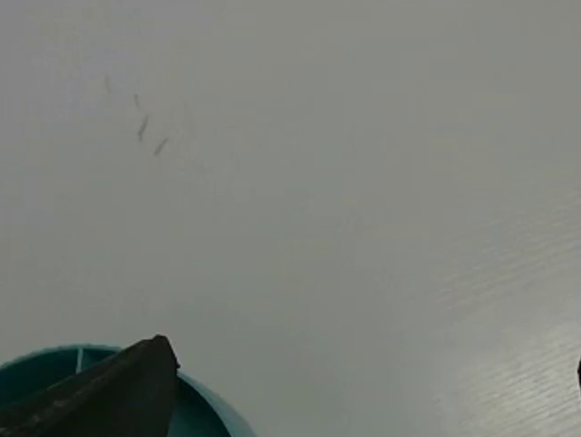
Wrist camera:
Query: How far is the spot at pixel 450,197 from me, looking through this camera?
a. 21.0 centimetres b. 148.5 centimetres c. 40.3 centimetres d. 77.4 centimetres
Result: c
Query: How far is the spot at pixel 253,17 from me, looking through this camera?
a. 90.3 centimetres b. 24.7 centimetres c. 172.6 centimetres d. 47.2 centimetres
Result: d
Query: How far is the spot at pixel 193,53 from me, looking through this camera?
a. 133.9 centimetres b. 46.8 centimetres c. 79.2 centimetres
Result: b
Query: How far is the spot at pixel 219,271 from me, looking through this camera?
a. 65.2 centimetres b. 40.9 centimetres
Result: b
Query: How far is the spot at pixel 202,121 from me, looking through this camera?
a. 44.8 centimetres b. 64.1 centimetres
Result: a
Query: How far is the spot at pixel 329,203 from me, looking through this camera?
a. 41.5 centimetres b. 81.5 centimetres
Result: a
